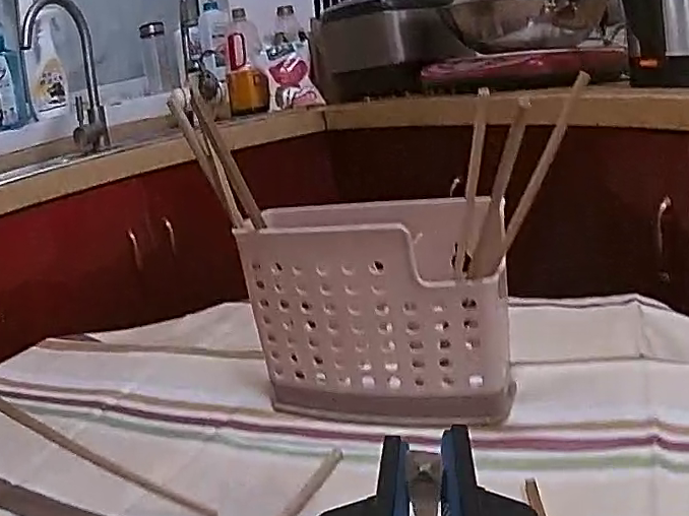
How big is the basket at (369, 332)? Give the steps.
Physical size ~ 16.0 cm
Edge pixels: (368, 203), (380, 423)
Apparent size = sqrt((380 - 368)**2 + (423 - 203)**2) = 220 px
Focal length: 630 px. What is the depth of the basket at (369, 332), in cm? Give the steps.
Depth = focal length * physical size / apparent size = 630 * 16.0 / 220 = 45.8 cm
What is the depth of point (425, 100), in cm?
96.5
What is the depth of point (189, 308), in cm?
101.7
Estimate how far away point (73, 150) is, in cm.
125.7
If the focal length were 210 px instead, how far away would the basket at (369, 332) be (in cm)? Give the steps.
Depth = focal length * physical size / apparent size = 210 * 16.0 / 220 = 15.3 cm
